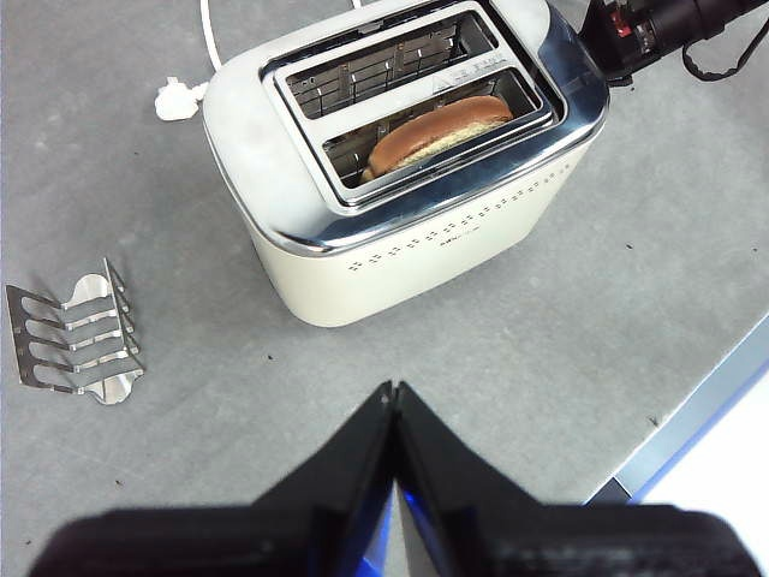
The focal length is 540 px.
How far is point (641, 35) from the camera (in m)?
0.369
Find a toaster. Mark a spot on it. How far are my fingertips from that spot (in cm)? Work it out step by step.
Where the fingertips would meet: at (393, 399), depth ≈ 13.3 cm
Toaster: at (409, 247), depth ≈ 35.2 cm
Ahead = object depth - fingertip depth = 35.2 - 13.3 = 21.9 cm
Right of the fingertips ≈ 1.0 cm
Down from the fingertips ≈ -5.4 cm
Distance = √(ahead² + right² + down²) = √(21.9² + 1.0² + (-5.4)²) = 22.6 cm
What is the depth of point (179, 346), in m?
0.465
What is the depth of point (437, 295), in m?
0.495
